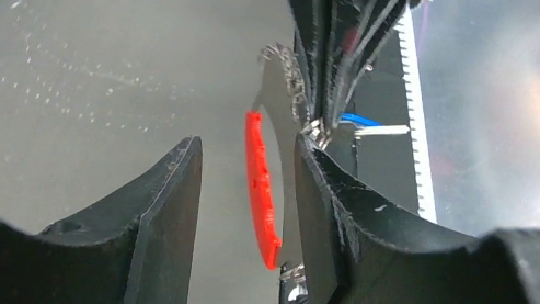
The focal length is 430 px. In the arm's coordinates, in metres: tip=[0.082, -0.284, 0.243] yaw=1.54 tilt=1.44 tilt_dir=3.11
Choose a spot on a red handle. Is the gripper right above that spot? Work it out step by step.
Red handle: pixel (257, 170)
Spot straight below the gripper: (245, 270)
Gap right in the picture ≈ 0.008 m
Gap up in the picture ≈ 0.046 m
Picture right, in the arm's axes = (cos(yaw), sin(yaw)) = (cos(1.54), sin(1.54)) = (0.031, 1.000)
Picture up, in the arm's axes = (-sin(yaw), cos(yaw)) = (-1.000, 0.031)
Move = gap right × picture right + gap up × picture up = 0.008 × (0.031, 1.000) + 0.046 × (-1.000, 0.031) = (-0.046, 0.009) m
New position = tip + move = (0.082, -0.284) + (-0.046, 0.009) = (0.036, -0.275) m
Distance to move = √((-0.046)² + 0.009²) = 0.047 m
Lined up (within 0.02 m)? 0.047 ≥ 0.02, so no
